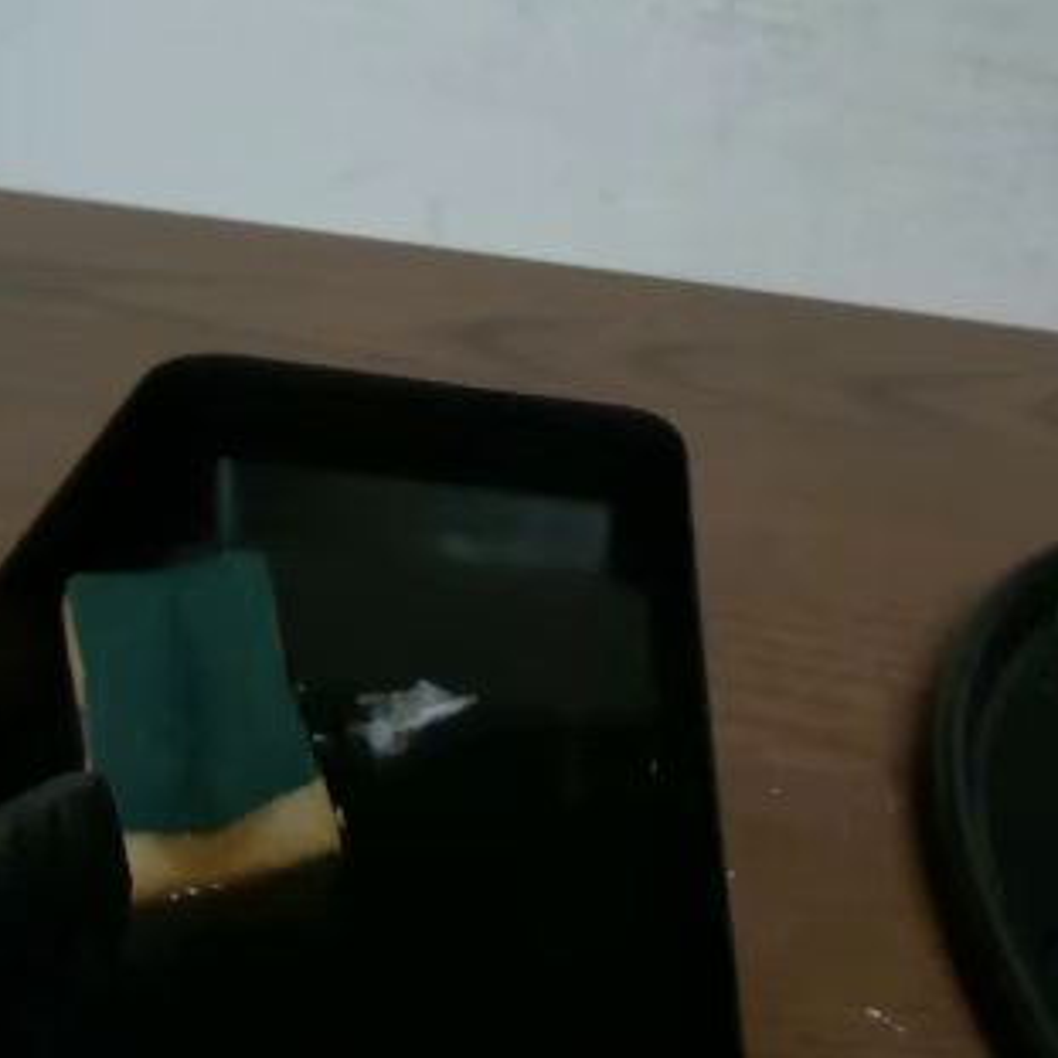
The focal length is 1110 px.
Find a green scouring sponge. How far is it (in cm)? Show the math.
Location: (192, 716)
Edges: (153, 573), (237, 878)
Size in the image = √((237 − 153)² + (878 − 573)²) = 316 px
Physical size ≈ 8.2 cm
Depth = focal length × physical size ÷ size in the image = 1110 × 8.2 ÷ 316 = 28.8 cm
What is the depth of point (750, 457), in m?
0.471
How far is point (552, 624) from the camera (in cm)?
36.1
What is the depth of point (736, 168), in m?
0.581
